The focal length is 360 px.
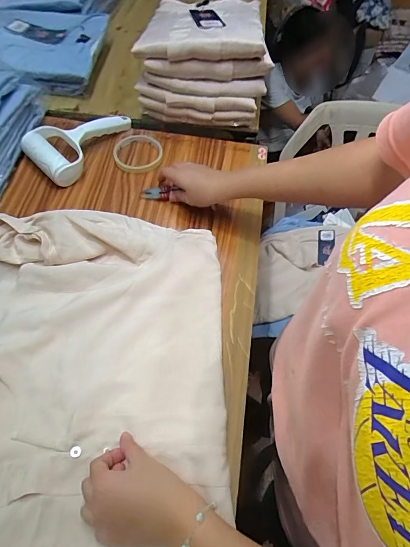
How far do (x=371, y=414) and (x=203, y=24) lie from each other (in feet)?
2.185

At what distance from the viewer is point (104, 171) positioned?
625 millimetres

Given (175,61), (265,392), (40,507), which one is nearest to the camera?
(40,507)

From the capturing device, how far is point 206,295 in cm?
50.5

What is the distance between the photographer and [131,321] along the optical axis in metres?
0.478

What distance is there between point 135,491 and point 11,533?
5.76 inches

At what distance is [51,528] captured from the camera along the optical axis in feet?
1.167

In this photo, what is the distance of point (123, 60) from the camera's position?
77.8 centimetres

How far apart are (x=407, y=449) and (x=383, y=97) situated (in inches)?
68.89

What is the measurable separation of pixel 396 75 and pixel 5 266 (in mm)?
1730

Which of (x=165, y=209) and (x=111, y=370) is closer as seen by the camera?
(x=111, y=370)

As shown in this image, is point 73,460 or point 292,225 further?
point 292,225

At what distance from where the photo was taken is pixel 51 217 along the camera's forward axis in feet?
1.701

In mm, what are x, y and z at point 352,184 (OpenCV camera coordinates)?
(171, -103, 421)

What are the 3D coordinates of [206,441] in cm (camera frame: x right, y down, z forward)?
(0.1, 18.8, 40.2)

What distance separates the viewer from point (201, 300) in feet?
1.642

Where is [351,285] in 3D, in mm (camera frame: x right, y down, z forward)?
(87, 7, 214)

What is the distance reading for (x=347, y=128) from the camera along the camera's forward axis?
37.99 inches

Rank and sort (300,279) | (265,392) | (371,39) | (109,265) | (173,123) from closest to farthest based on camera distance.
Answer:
(109,265) → (173,123) → (300,279) → (265,392) → (371,39)

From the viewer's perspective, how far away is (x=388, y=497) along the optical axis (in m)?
0.157

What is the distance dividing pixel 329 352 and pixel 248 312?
263mm

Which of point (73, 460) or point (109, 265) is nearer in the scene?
point (73, 460)

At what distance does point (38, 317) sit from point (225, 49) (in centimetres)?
49.1
